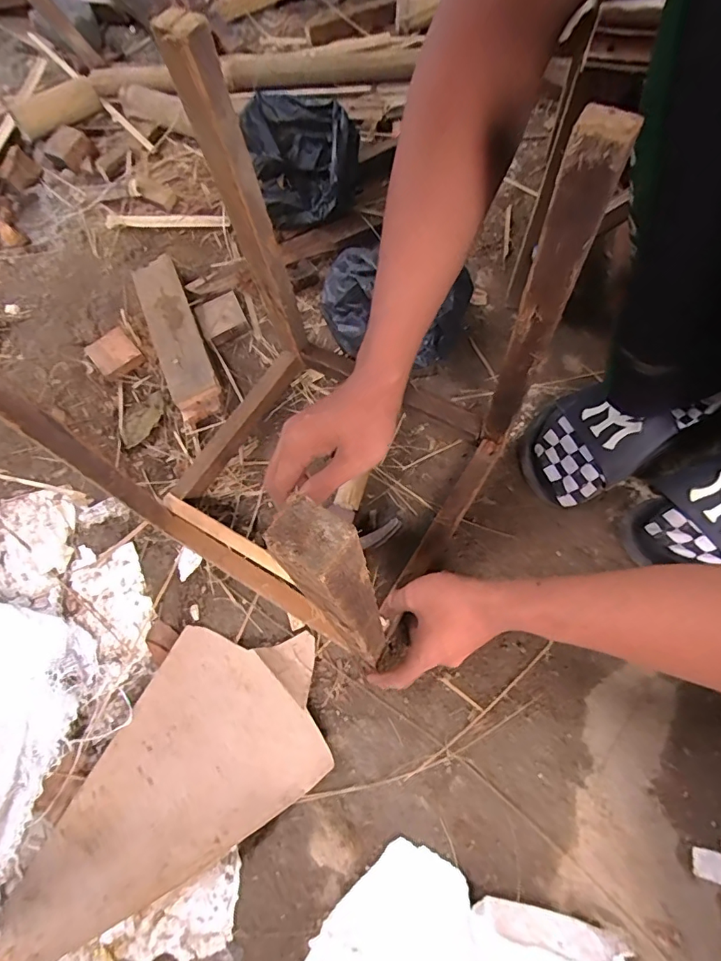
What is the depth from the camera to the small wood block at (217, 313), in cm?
66.3
